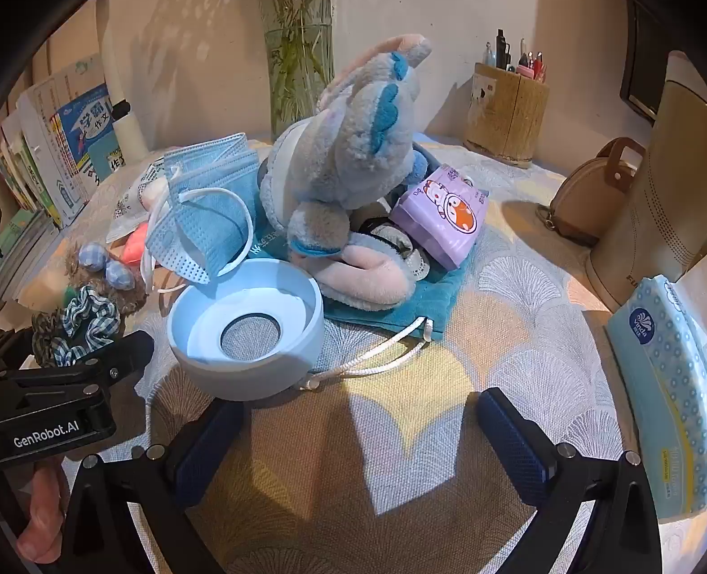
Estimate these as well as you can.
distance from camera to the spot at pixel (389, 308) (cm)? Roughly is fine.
9 centimeters
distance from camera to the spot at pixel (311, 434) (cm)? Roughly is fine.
7 centimeters
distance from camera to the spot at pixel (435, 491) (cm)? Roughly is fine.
6 centimeters
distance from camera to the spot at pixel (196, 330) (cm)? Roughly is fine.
9 centimeters
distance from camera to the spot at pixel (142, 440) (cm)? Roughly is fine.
6 centimeters
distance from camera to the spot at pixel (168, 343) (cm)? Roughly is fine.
9 centimeters
